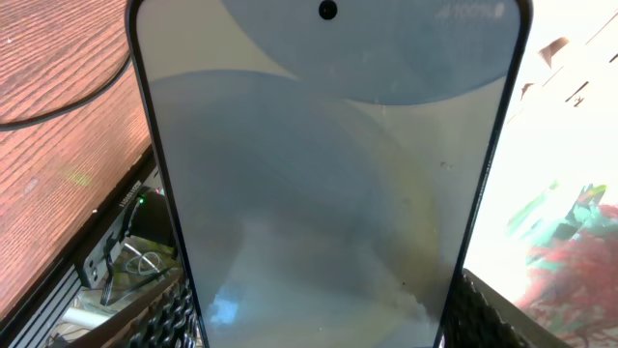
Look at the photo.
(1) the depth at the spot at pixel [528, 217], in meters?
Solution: 1.126 m
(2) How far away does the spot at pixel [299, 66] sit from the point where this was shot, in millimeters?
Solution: 65 mm
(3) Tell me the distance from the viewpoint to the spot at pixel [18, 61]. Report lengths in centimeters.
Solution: 20.6 cm
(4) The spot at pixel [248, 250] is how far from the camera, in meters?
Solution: 0.086 m
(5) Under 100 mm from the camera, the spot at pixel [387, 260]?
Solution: Yep
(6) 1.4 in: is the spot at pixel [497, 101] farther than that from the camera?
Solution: Yep
